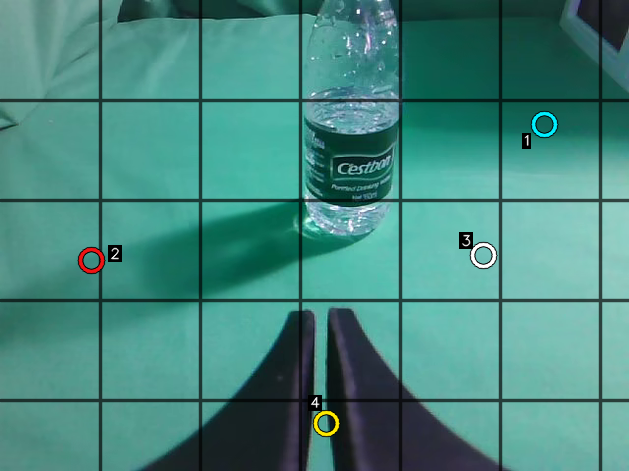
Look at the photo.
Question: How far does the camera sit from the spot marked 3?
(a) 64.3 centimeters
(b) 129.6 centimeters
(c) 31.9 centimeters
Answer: c

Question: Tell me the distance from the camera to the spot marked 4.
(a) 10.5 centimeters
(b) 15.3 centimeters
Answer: a

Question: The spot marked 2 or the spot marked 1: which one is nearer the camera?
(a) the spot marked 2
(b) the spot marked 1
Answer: a

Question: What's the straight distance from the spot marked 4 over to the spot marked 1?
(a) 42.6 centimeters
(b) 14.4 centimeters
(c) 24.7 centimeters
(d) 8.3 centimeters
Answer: a

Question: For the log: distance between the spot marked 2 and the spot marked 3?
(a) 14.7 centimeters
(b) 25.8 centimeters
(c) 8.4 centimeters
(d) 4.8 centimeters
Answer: b

